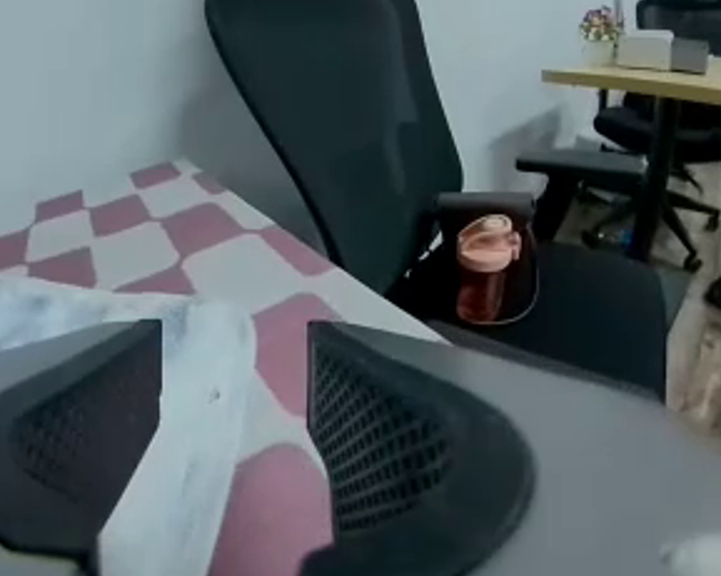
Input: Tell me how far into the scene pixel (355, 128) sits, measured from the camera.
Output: About 0.517m
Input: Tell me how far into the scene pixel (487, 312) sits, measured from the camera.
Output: About 0.689m
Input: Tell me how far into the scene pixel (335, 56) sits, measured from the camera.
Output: About 0.474m
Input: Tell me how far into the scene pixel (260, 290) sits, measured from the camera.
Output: About 0.270m
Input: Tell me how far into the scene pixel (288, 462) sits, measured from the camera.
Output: About 0.181m
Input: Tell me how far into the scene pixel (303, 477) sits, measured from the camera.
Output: About 0.176m
